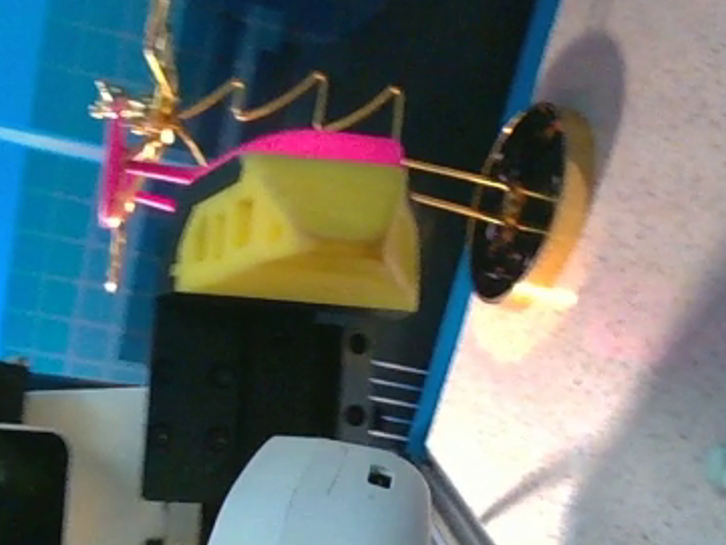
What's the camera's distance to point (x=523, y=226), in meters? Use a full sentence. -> Looking through the camera, point (x=523, y=226) is about 0.591 m away.
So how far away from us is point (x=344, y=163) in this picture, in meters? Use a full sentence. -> The range from the camera to point (x=344, y=163) is 0.157 m.
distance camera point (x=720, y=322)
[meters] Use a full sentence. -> From the lens, point (x=720, y=322) is about 0.402 m away.
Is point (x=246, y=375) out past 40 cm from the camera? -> no
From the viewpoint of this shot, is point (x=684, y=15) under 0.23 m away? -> no
